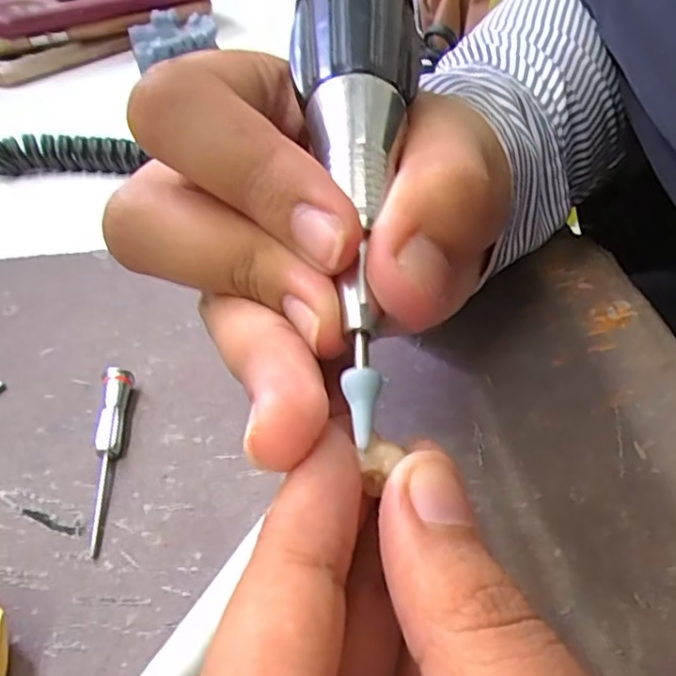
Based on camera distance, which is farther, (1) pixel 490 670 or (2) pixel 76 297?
(2) pixel 76 297

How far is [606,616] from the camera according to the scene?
0.15 m

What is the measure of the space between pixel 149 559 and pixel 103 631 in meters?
0.02

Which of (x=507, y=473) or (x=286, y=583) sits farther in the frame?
(x=507, y=473)

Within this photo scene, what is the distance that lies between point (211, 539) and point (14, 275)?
0.484 feet

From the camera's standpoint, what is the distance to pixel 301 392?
91mm

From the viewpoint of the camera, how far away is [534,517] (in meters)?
0.17

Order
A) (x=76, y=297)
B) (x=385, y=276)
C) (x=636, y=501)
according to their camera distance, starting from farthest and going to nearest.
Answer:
(x=76, y=297), (x=636, y=501), (x=385, y=276)

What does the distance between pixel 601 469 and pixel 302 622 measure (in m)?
0.14

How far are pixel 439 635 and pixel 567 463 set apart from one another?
0.12 meters

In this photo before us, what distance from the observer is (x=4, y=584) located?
160mm

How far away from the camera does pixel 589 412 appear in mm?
199

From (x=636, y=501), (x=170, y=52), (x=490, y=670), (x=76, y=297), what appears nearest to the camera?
(x=490, y=670)

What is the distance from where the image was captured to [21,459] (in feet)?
0.62

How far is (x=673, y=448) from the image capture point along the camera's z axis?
0.617 feet

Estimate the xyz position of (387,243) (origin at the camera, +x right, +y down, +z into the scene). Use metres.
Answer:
(0.008, -0.015, 0.103)

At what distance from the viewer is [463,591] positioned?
3.18 inches

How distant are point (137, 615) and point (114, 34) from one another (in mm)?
383

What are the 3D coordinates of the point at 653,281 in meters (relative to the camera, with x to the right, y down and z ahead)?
(0.216, -0.038, 0.442)

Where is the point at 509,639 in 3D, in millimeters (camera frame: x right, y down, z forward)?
(20, 36, 76)

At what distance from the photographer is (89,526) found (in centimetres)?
17.0

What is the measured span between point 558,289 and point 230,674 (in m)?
0.21
